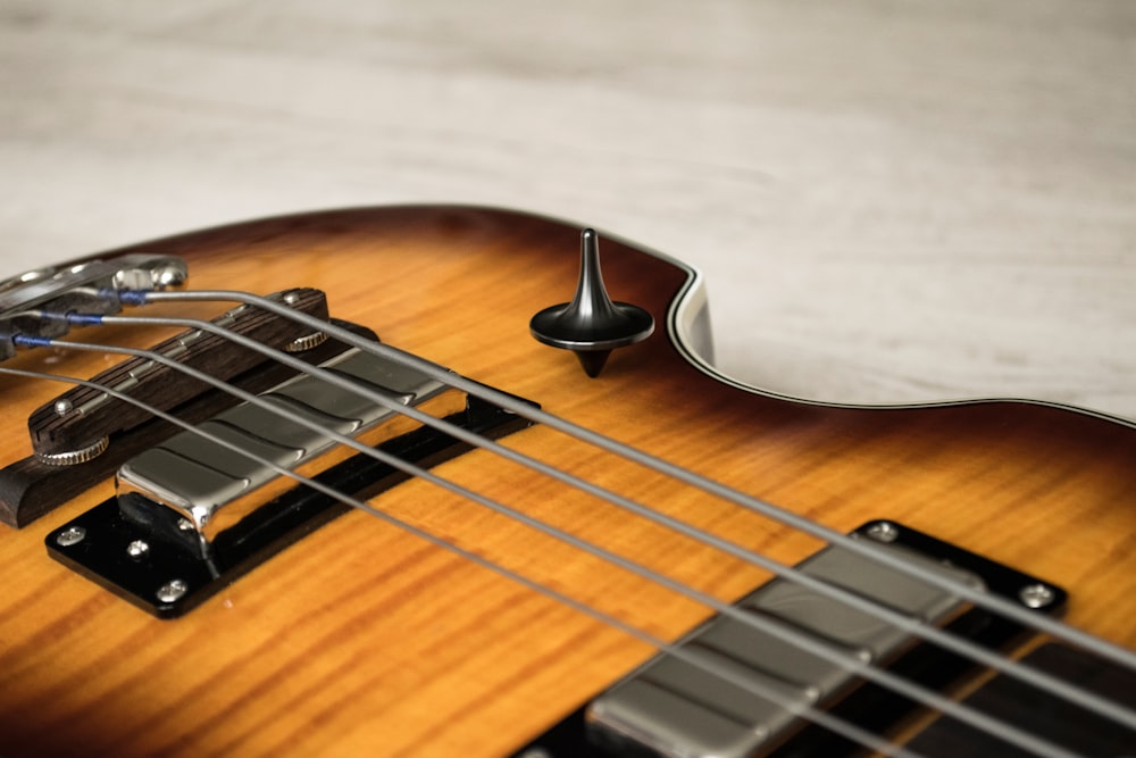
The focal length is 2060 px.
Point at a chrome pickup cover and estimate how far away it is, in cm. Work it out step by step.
Pixel: (267, 438)
Edge pixels: (120, 499), (417, 373)
Size in pixels = √((417 − 120)² + (499 − 373)²) = 323 px
Actual size ≈ 6.3 cm
Distance from the camera = focal length × actual size ÷ size in pixels = 2060 × 6.3 ÷ 323 = 40.2 cm
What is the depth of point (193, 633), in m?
0.373
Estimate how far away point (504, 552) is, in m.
0.384
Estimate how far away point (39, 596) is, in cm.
38.7
